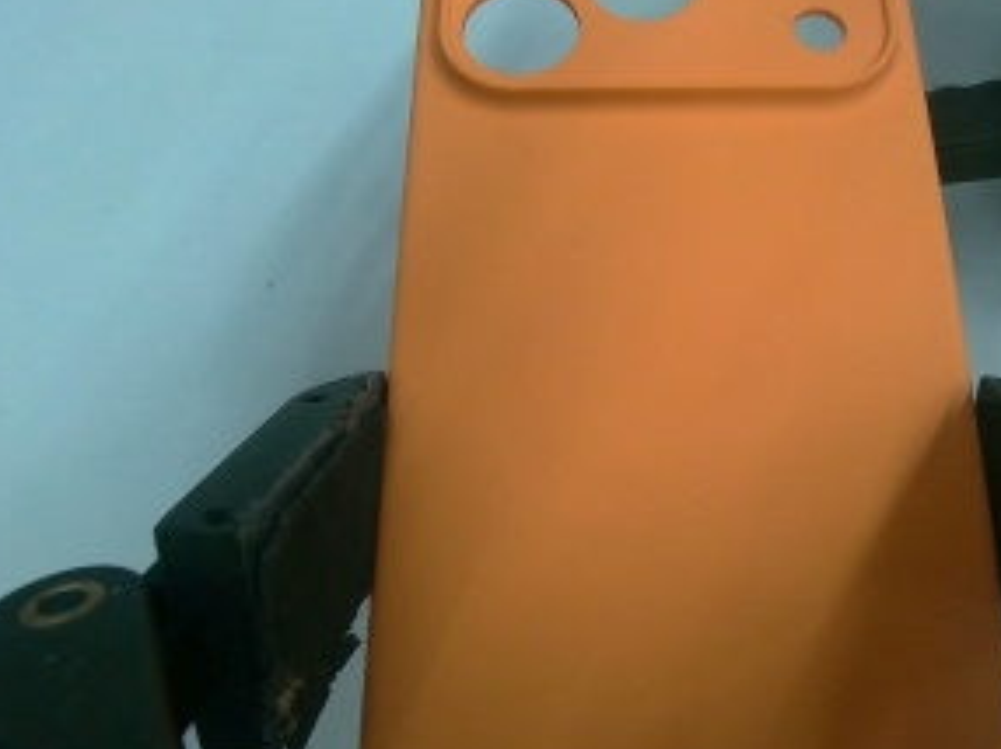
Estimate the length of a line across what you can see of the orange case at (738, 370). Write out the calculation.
Actual size ≈ 6.4 cm
Opposite edges: (393, 370), (964, 370)
Size in pixels = 964 − 393 = 571 px
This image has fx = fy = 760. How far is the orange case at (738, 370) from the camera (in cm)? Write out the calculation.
Depth = focal length × actual size ÷ size in pixels = 760 × 6.4 ÷ 571 = 8.5 cm
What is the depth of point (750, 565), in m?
0.079
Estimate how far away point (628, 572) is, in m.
0.079
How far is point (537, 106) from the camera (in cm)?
9.4
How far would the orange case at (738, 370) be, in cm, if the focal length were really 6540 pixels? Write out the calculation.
Depth = focal length × actual size ÷ size in pixels = 6540 × 6.4 ÷ 571 = 73.3 cm
